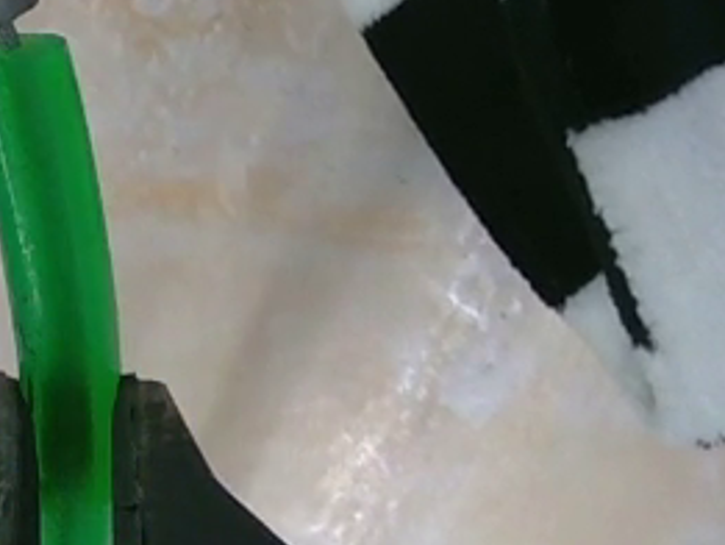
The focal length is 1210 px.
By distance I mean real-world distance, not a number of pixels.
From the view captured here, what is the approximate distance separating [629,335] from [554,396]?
0.04 m

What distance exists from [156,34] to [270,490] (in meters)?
0.09

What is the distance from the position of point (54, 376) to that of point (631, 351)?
4.00 inches

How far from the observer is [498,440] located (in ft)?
0.74

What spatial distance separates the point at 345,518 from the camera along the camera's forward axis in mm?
231

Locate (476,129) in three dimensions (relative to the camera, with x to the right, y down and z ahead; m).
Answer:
(0.017, -0.022, 0.194)

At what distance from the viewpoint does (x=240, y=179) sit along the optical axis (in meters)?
0.21

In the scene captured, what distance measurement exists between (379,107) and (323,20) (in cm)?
1.8

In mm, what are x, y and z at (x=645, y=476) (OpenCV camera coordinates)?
(49, 36, 229)

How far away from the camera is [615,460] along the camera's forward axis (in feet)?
0.75

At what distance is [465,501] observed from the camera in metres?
0.23

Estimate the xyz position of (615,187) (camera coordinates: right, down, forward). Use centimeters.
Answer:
(3.4, -1.2, 17.7)

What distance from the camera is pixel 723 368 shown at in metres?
0.19

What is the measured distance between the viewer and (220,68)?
0.21 m

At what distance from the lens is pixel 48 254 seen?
126 millimetres

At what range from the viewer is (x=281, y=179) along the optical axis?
21.4 cm
